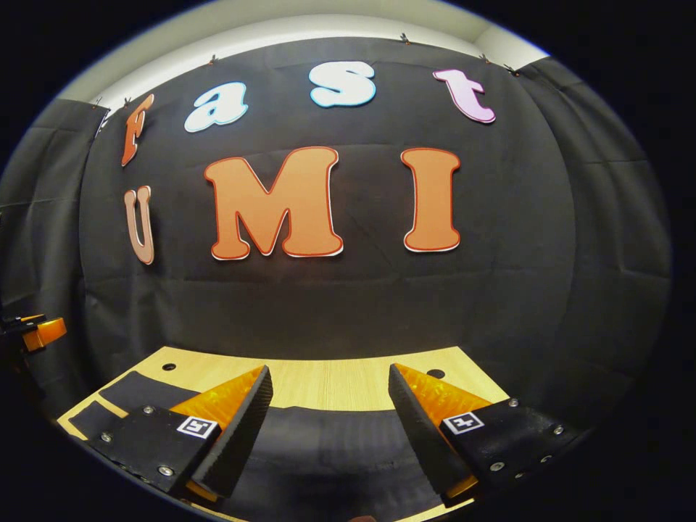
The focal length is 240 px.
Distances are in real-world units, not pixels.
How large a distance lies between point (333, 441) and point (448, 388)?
37.2 centimetres

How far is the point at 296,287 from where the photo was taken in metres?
0.596

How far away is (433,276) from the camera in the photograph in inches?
24.43

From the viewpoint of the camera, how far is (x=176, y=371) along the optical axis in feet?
1.856

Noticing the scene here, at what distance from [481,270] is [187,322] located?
38.65 inches

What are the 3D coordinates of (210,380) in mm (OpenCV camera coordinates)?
(-432, 441, 554)

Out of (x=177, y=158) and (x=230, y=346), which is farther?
(x=230, y=346)

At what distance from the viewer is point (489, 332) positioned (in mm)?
685

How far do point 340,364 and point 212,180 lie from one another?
0.716 m

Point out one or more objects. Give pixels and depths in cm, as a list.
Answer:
- wooden table (330, 380): 56.0 cm

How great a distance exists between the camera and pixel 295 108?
490mm

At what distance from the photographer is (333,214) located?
0.551m

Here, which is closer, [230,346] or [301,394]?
[301,394]

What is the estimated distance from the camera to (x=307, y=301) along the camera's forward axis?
0.608 meters

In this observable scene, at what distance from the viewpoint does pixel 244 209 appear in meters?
0.531

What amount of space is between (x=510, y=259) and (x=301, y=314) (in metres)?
0.685

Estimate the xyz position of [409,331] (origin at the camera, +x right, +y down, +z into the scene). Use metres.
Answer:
(0.192, 0.243, 0.664)
